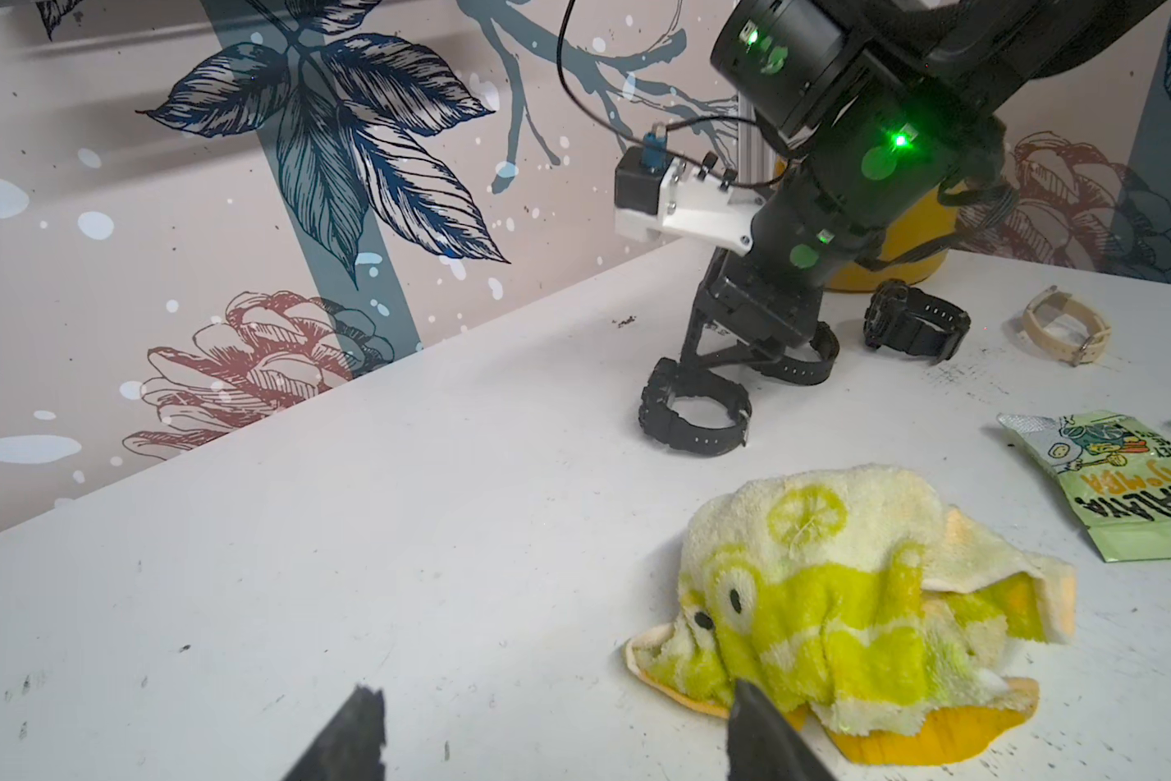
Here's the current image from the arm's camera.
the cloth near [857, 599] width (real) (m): 0.101
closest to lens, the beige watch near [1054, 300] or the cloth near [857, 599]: cloth
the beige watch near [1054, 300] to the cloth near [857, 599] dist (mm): 398
